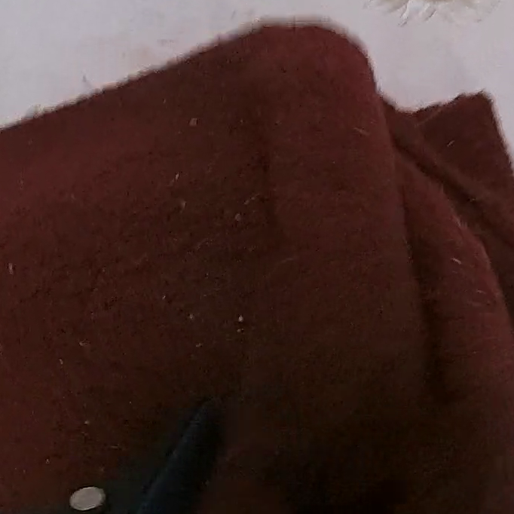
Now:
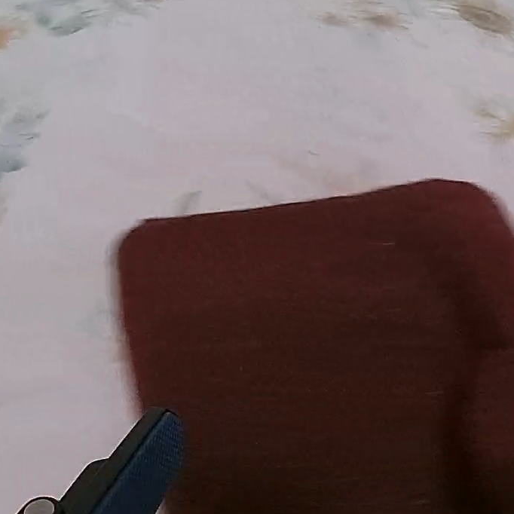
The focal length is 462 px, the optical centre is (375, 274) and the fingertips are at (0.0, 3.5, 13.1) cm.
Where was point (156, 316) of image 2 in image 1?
out of view
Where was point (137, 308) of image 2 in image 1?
out of view
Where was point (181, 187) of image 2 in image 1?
[29, 104]
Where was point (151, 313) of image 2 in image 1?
out of view
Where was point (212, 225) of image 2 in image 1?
[23, 132]
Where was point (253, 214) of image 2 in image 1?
[66, 109]
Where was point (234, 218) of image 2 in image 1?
[45, 118]
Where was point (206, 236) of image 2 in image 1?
[15, 145]
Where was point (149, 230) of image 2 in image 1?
out of view
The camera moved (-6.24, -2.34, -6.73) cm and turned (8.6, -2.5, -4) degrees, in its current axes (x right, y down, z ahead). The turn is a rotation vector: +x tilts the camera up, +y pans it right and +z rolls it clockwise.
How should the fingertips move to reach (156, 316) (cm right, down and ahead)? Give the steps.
In image 1: out of view, so can't triangulate
Estimated depth ≈ 21.6 cm
Right of the camera ≈ -11.2 cm
Down from the camera ≈ 2.1 cm
From the fingertips = (right, down, depth) - fingertips = (-11.2, 2.1, 21.6) - (0.0, 3.5, 13.1) = (-11.2, -1.4, 8.5) cm
If I closed now, would that point be between the fingertips? no
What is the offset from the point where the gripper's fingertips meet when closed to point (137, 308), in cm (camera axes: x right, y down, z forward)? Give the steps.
In image 1: out of view, so can't triangulate
Estimated depth ≈ 21.9 cm
Right of the camera ≈ -12.5 cm
Down from the camera ≈ 1.8 cm
From the fingertips = (right, down, depth) - fingertips = (-12.5, 1.8, 21.9) - (0.0, 3.5, 13.1) = (-12.5, -1.7, 8.8) cm
If I closed now, would that point be between the fingertips? no
